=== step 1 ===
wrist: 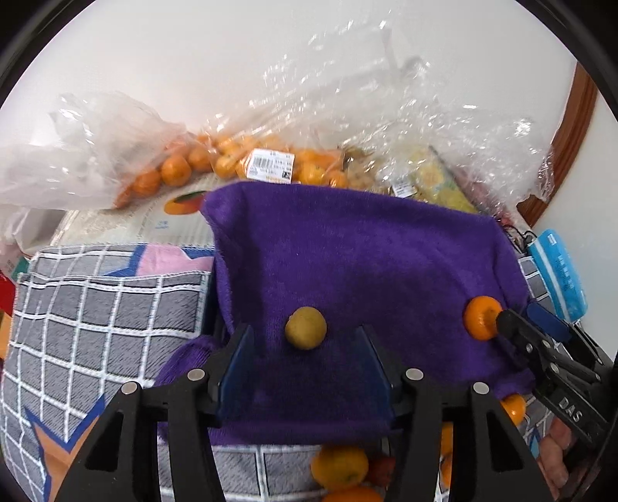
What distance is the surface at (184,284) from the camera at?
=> I'd estimate 6.8 inches.
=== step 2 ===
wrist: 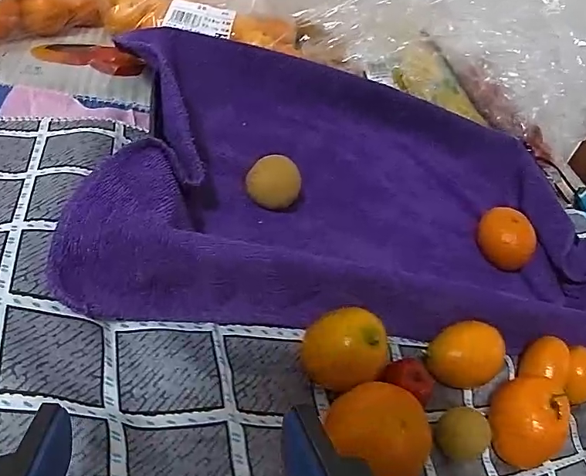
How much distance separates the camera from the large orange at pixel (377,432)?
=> Looks like 5.7 inches.
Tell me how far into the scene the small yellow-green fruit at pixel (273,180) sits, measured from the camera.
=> I'd say 9.0 inches.
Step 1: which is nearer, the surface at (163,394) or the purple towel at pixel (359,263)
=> That would be the surface at (163,394).
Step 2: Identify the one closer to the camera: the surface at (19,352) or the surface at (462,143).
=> That would be the surface at (19,352).
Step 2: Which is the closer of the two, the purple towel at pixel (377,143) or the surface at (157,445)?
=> It's the surface at (157,445).
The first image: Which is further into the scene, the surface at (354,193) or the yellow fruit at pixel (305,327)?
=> Farther: the surface at (354,193)
